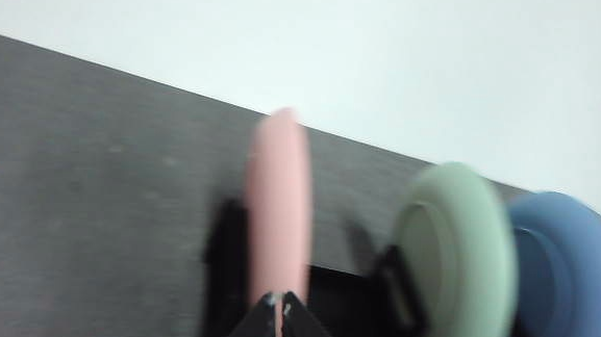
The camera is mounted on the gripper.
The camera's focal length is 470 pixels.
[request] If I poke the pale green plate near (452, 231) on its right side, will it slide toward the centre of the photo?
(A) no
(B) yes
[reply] (B)
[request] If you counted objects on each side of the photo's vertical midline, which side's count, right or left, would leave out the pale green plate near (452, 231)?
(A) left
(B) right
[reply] (A)
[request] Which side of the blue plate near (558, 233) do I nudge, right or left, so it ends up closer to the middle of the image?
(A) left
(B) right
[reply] (B)
